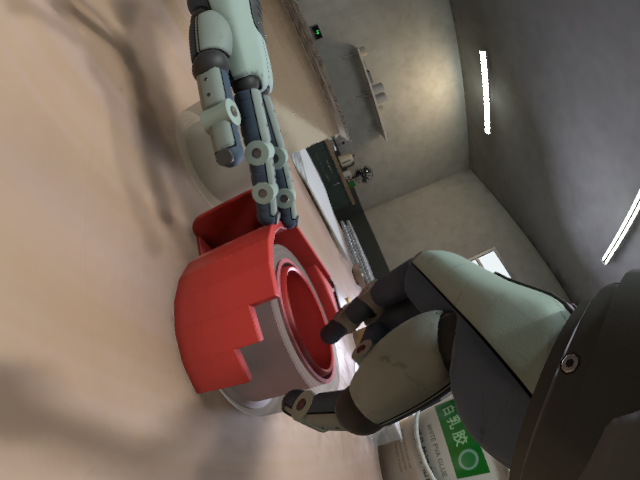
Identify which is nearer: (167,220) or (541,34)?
(167,220)

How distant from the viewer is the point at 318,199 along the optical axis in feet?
2.945

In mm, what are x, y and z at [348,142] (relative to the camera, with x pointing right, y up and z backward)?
(383, 1309, -3888)

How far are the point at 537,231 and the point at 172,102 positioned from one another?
13.618ft

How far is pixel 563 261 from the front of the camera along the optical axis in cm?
274.3

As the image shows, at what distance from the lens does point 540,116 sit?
2.249 metres

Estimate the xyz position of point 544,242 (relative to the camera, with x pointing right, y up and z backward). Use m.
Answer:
(2.837, -0.032, -3.073)

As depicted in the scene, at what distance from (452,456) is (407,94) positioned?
397.0cm

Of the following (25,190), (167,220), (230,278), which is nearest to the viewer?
(25,190)

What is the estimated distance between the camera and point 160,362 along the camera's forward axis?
112mm

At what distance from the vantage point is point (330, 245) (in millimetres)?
876

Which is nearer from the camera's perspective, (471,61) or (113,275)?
(113,275)

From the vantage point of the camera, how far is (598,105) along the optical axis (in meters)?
1.437

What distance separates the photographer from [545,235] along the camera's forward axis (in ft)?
9.847

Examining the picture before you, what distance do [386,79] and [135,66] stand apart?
3759 millimetres

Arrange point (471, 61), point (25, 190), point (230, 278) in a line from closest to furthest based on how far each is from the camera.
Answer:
point (25, 190), point (230, 278), point (471, 61)

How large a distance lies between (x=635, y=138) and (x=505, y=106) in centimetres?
178.1

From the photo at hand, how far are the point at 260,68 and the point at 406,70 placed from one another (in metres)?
3.863

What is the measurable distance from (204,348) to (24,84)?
0.148 metres

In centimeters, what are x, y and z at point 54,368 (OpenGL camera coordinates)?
(-8.4, -4.1, -6.2)

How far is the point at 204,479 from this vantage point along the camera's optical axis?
0.097m

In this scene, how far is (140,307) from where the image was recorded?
0.379 feet

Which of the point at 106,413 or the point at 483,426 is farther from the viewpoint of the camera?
the point at 106,413
